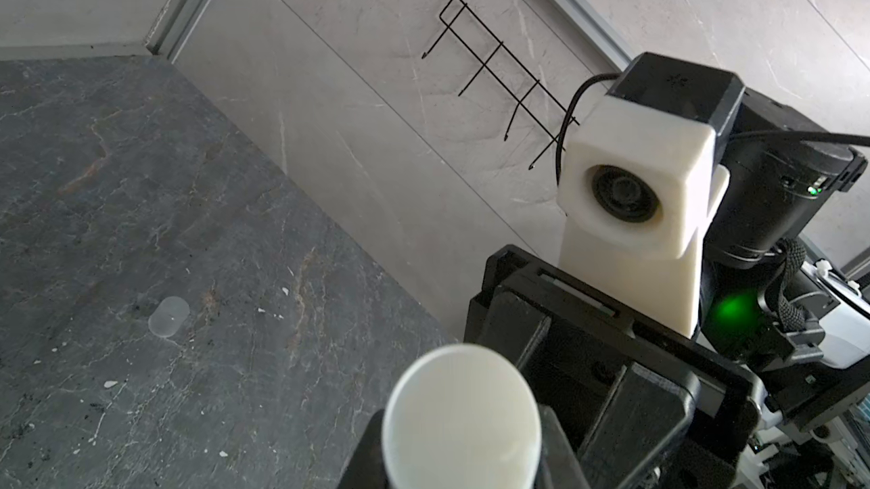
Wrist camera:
how much do we translate the arm in the plane normal to the approach direction to target the white plastic glue tube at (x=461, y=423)
A: right 0 millimeters, up 28 millimeters
B: right 0 millimeters, down 28 millimeters
A

Estimate how far from the lens the white plastic glue tube is.
A: 100 millimeters
B: 66 millimeters
B

